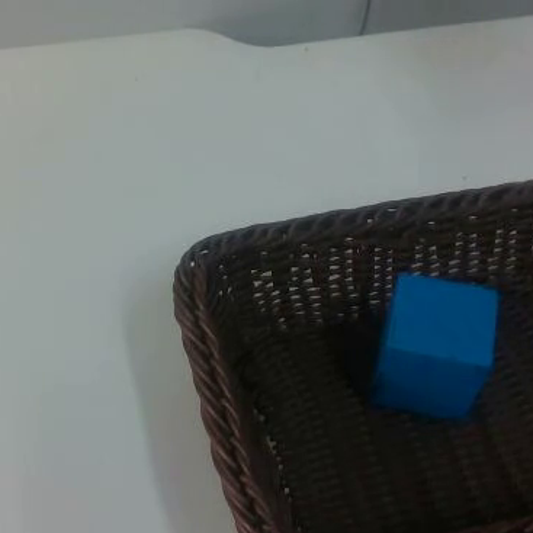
### If you covered the half of the photo that doesn't show the blue cube at (437, 340), which half would stay visible, right or left?
right

### If you covered the half of the photo that doesn't show the blue cube at (437, 340), which half would stay visible, left or right?
right

